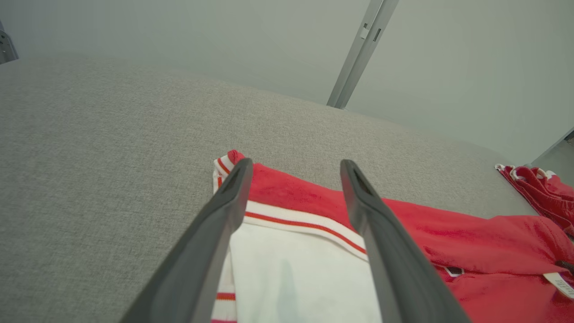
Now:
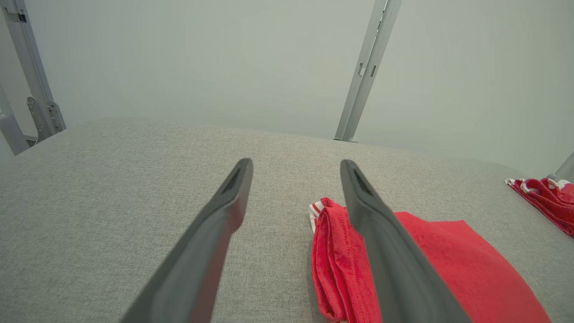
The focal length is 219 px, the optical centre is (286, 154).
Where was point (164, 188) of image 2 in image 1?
[125, 140]
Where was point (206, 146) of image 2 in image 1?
[182, 95]
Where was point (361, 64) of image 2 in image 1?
[365, 25]
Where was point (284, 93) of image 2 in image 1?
[278, 48]
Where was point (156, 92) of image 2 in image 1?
[128, 31]
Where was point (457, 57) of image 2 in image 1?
[466, 32]
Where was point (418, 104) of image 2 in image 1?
[417, 78]
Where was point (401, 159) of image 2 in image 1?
[397, 134]
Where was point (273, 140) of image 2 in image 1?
[262, 97]
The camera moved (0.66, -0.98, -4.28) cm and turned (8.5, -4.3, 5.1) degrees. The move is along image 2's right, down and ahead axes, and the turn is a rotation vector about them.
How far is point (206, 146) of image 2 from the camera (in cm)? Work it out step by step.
Same point in image 1: (182, 95)
Lens distortion: small
Without the rotation = (182, 95) rotated by (-8.5, 4.3, -5.1) degrees = (201, 138)
Parallax in y = 138 - 146 = -8 px, too small to triangulate
Estimated depth ≈ 36.6 cm
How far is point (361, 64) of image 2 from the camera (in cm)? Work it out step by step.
Same point in image 1: (365, 25)
Lens distortion: small
Without the rotation = (365, 25) rotated by (-8.5, 4.3, -5.1) degrees = (367, 56)
Parallax in y = 56 - 64 = -8 px, too small to triangulate
Estimated depth ≈ 67.3 cm
